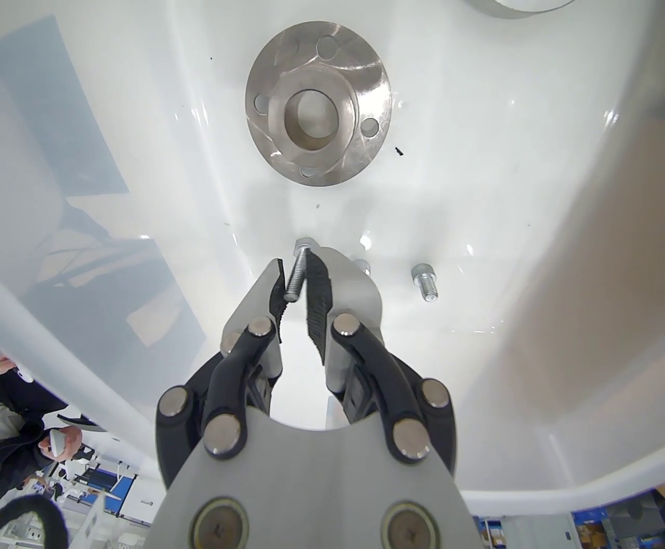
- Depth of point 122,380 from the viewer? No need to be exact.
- ~0.08 metres
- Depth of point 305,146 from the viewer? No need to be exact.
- ~0.09 metres
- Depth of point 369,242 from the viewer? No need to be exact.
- ~0.14 metres
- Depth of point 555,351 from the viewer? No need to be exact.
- ~0.13 metres
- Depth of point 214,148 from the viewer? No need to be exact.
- ~0.12 metres
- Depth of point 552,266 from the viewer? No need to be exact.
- ~0.13 metres
